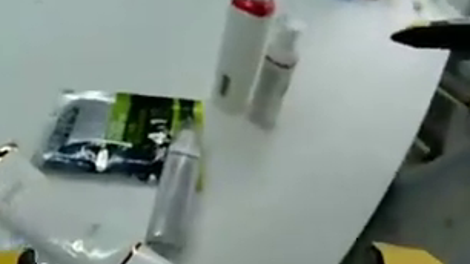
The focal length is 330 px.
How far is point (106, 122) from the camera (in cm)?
32.7
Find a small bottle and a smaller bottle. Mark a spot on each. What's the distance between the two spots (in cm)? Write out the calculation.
Small bottle: at (254, 6), depth ≈ 28.9 cm
Smaller bottle: at (280, 60), depth ≈ 29.9 cm
Offset across the image ≈ 5.6 cm
Depth offset = 29.9 - 28.9 = 1.0 cm
Straight-line distance = √(offset across the image² + depth offset²) = √(5.6² + 1.0²) = 5.7 cm
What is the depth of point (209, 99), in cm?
38.2
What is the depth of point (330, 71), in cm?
47.4
